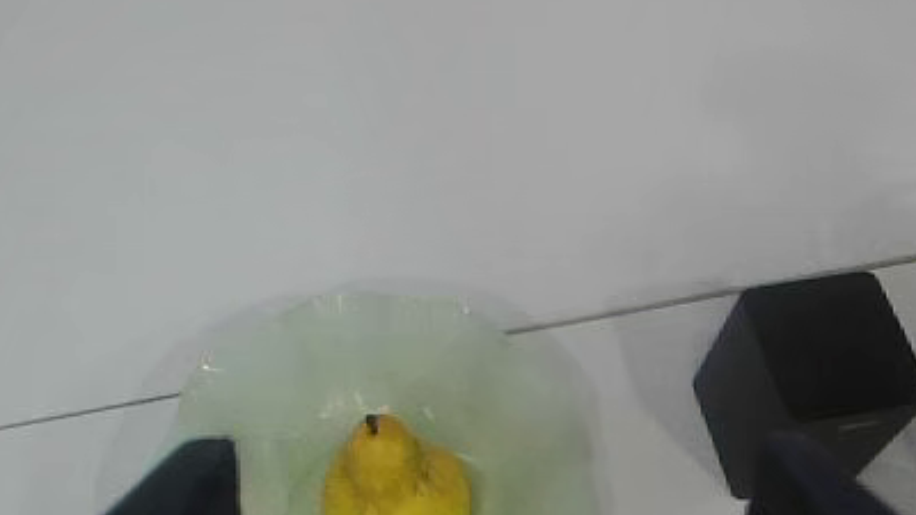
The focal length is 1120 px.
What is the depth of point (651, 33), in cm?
80.0
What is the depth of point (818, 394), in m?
0.54
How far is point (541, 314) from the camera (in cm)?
66.6
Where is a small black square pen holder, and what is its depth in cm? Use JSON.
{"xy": [809, 355], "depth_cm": 54.7}
